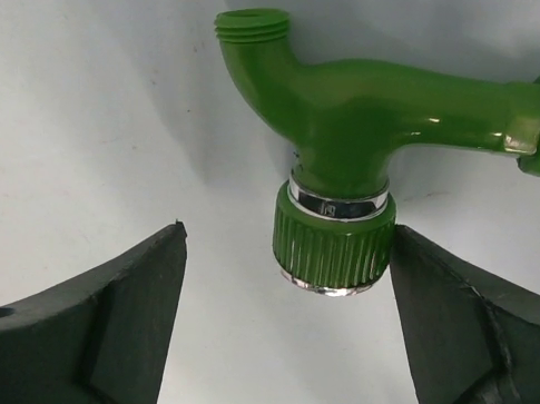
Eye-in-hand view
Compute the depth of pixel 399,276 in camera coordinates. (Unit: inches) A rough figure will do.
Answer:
5 inches, roughly.
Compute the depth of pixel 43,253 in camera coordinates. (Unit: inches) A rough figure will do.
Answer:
9 inches, roughly.
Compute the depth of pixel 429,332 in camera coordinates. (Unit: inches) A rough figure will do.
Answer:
4 inches, roughly.
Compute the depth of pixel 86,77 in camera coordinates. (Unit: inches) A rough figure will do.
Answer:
6 inches, roughly.
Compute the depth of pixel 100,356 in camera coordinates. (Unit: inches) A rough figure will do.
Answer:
3 inches, roughly.
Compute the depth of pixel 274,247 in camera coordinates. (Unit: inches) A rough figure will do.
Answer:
6 inches, roughly.
